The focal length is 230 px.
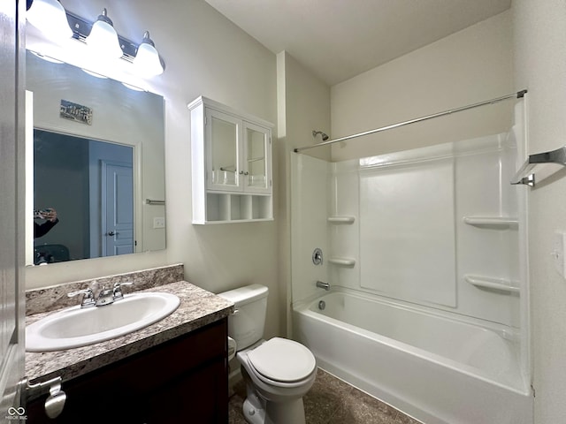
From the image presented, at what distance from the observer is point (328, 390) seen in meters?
1.59

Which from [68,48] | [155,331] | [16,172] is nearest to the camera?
[16,172]

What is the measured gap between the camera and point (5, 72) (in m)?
0.35

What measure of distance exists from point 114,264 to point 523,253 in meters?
2.11

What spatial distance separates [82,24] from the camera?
3.54 feet

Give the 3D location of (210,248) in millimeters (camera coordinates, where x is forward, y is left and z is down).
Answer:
(1571, 492, 251)

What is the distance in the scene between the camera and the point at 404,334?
1945mm

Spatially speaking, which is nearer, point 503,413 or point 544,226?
point 544,226

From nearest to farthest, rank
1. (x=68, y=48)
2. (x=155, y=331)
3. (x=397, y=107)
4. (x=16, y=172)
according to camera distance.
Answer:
(x=16, y=172)
(x=155, y=331)
(x=68, y=48)
(x=397, y=107)

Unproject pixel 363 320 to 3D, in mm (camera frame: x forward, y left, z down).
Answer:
(2170, -755, 1021)

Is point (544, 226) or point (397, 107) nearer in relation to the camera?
point (544, 226)

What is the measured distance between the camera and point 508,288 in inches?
60.1

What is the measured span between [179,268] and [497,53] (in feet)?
8.75

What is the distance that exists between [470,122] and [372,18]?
1090 mm

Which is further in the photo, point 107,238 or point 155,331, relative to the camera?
point 107,238

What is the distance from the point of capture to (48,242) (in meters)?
0.98

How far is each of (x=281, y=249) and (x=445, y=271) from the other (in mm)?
1325

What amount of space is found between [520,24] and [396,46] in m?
0.86

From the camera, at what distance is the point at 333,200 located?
247 centimetres

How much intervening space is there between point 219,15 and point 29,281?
1939 mm

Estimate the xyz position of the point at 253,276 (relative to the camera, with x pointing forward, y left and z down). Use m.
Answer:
(1.83, 0.24, 0.52)

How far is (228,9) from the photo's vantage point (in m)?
1.62

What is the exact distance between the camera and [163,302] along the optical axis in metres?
1.08
